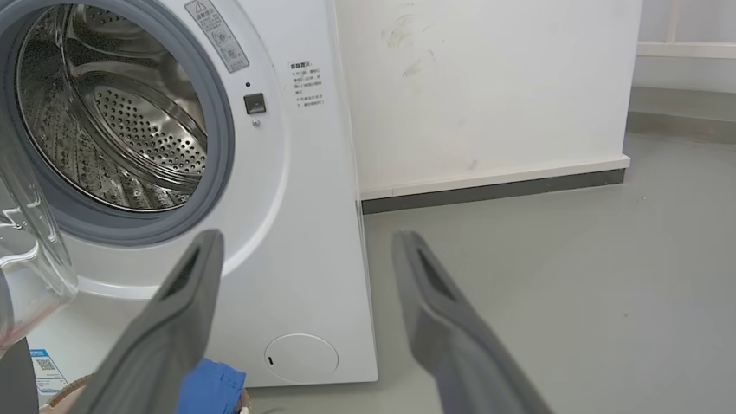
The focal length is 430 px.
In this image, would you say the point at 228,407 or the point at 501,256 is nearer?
the point at 228,407

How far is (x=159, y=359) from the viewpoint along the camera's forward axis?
0.071m

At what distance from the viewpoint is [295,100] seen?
455mm

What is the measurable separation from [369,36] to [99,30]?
576 mm

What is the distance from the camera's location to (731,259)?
2.961 ft

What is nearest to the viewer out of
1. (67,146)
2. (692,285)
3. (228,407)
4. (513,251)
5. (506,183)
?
(228,407)

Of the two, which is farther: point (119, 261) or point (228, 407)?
point (119, 261)

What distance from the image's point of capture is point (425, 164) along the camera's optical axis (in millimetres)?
1150

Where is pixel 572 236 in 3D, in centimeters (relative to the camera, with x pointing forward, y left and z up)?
(102.4, -44.7, -6.5)

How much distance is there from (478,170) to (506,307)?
16.86 inches

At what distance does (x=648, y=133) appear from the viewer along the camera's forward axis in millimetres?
1442

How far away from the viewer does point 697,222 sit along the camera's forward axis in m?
1.015

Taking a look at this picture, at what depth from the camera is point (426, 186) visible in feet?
3.861

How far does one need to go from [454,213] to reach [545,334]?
17.32 inches

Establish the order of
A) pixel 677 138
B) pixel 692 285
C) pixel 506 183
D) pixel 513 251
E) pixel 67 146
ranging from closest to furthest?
pixel 67 146 → pixel 692 285 → pixel 513 251 → pixel 506 183 → pixel 677 138

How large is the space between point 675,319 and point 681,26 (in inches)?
44.54

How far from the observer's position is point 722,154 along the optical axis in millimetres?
1275

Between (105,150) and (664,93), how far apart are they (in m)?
1.711

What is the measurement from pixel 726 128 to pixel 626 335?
3.030ft

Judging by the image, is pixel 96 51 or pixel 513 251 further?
pixel 513 251

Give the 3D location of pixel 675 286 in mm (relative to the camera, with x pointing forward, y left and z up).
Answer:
(852, -554, -145)

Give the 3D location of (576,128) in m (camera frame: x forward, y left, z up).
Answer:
(1.127, -0.497, 0.190)

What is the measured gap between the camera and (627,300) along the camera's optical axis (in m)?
0.834
